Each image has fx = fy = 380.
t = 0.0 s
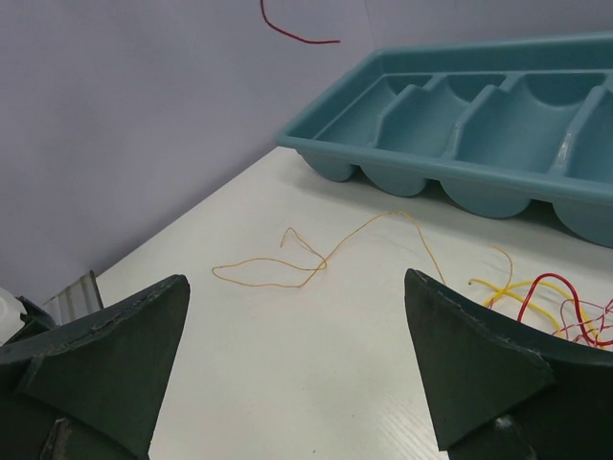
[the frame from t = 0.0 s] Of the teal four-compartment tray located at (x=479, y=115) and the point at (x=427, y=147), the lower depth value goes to the teal four-compartment tray located at (x=479, y=115).
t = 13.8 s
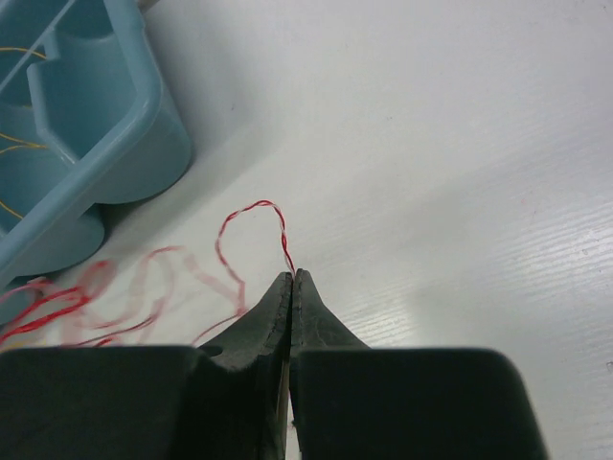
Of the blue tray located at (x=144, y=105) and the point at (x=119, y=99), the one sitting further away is the point at (x=119, y=99).
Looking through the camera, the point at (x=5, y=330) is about 429 mm away.
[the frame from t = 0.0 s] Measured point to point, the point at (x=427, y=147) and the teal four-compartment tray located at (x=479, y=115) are 90 mm apart.
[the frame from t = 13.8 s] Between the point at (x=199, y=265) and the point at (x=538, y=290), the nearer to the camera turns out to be the point at (x=538, y=290).
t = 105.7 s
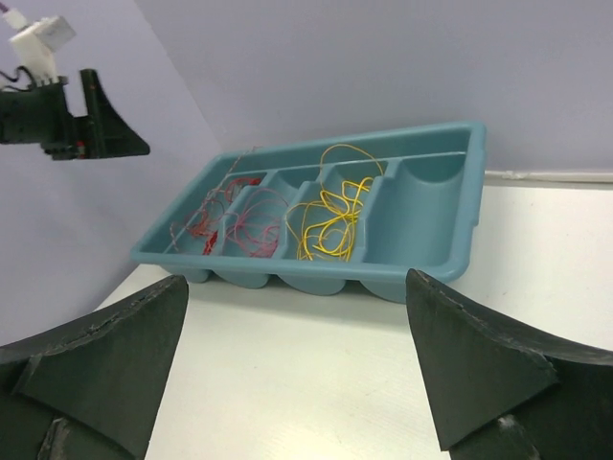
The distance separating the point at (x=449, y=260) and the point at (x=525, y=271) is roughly 130 mm.
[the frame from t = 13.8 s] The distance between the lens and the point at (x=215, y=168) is 326 mm.
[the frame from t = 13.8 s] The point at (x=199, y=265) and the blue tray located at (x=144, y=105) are 131 mm apart.
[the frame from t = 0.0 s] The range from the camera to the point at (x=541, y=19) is 542 mm.
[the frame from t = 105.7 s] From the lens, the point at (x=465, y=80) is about 508 mm away.
